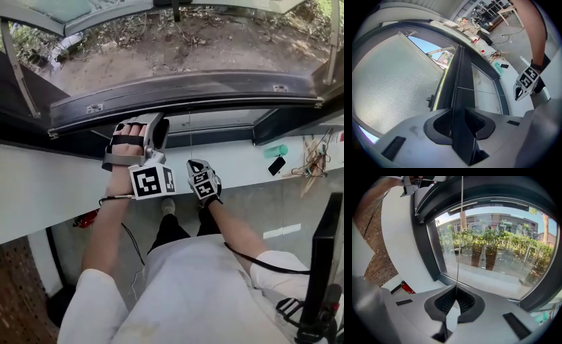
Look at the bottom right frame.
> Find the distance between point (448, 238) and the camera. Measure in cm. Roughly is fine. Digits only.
36
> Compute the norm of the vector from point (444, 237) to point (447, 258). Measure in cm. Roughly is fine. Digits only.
19
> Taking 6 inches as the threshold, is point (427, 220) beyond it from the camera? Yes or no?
yes
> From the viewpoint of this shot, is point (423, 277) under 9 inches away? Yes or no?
no
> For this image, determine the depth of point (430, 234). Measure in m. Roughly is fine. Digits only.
0.41
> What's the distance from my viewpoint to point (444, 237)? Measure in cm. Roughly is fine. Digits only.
37
